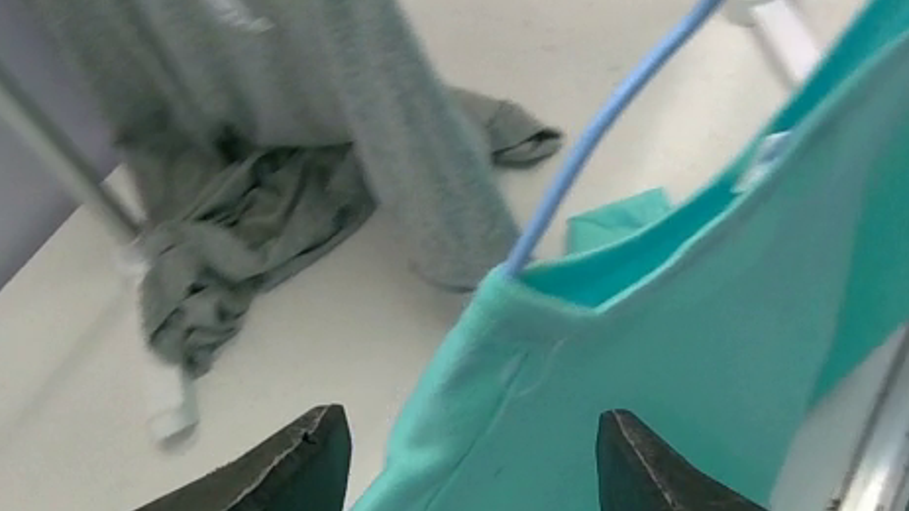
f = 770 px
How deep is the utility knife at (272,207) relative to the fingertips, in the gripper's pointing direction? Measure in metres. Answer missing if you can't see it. missing
